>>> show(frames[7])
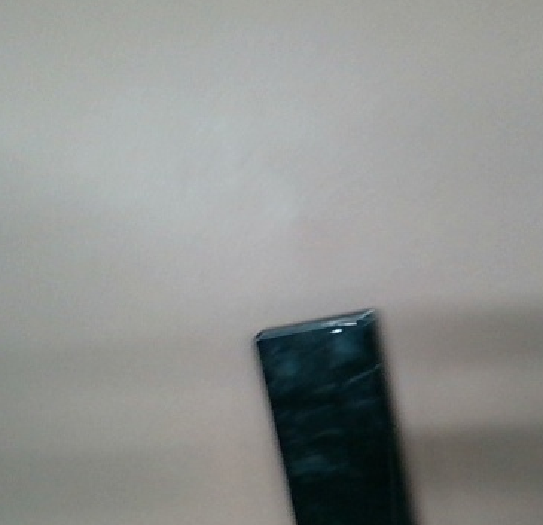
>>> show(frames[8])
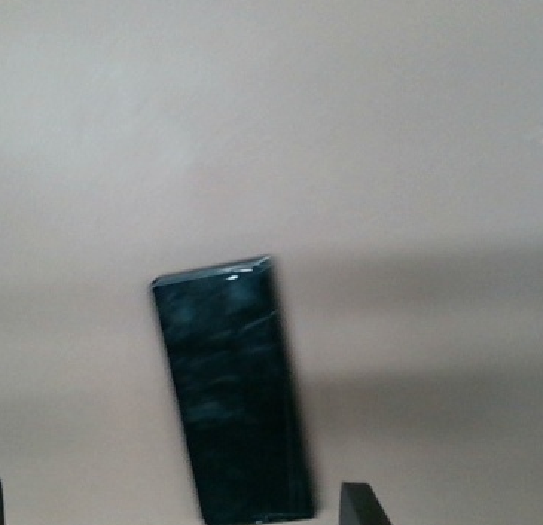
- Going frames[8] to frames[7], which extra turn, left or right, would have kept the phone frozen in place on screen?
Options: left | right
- right
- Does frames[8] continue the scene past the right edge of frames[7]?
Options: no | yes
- yes
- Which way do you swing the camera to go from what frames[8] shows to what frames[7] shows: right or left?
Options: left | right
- left
